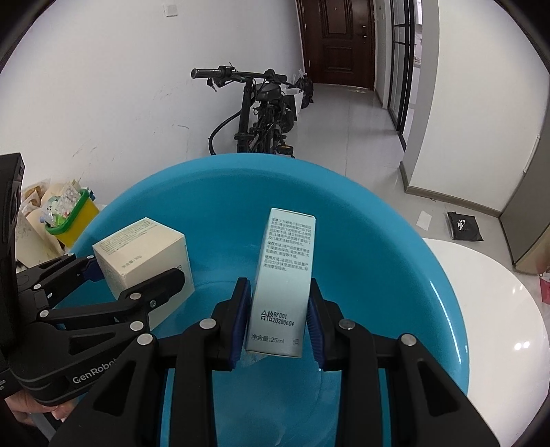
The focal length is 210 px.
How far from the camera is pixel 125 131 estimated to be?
610 millimetres

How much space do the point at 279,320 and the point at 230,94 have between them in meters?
1.510

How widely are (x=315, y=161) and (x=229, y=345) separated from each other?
1627mm

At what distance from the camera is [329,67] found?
267.6cm

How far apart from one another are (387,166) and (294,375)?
1.678m

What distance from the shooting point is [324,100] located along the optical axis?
2.440 m

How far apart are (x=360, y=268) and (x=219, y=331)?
10.5 centimetres

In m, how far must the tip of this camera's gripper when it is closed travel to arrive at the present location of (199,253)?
0.102

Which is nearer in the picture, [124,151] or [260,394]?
[260,394]

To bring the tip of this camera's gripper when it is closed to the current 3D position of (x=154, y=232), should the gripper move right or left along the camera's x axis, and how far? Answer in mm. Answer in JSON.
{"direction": "left", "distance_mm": 87}

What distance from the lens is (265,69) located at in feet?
5.142

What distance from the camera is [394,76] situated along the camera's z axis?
168.6 centimetres

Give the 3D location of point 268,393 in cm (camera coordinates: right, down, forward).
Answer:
(-0.4, 14.2, 14.5)

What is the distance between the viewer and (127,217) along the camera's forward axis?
0.177 meters

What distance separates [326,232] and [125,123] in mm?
860

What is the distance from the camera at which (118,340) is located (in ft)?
0.199

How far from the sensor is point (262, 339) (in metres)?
0.090

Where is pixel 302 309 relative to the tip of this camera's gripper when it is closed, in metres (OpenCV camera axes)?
(0.013, 0.002, -0.031)

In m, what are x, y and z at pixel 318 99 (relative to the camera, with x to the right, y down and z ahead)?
(0.624, -1.814, 2.483)

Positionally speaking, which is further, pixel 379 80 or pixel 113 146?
pixel 379 80

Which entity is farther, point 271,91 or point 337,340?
point 271,91

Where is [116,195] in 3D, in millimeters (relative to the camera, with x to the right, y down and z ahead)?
(-603, -135, 644)

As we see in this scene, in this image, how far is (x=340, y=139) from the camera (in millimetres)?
1737

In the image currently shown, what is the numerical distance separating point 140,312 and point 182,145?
3.470 ft

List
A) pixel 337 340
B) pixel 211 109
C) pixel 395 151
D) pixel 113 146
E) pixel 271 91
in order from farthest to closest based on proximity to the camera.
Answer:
pixel 395 151, pixel 211 109, pixel 271 91, pixel 113 146, pixel 337 340

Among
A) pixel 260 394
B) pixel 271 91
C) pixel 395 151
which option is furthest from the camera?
pixel 395 151

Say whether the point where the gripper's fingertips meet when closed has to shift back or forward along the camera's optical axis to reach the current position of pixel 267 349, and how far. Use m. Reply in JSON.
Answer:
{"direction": "back", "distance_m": 0.041}
